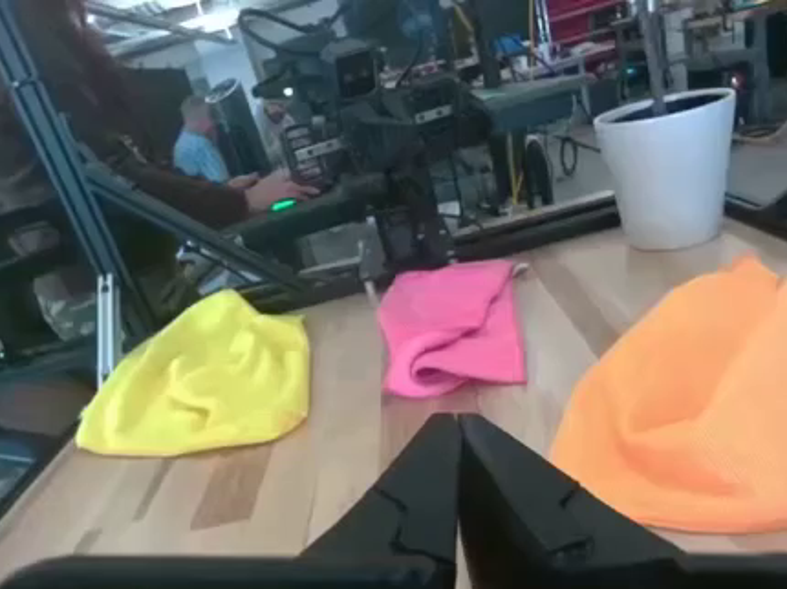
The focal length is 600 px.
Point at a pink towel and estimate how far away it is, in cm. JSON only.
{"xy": [445, 310], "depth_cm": 60.5}
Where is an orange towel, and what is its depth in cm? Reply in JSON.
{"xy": [758, 417], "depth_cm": 30.0}
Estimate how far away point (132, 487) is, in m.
0.470
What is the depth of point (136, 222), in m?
0.754
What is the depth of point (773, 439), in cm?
29.5
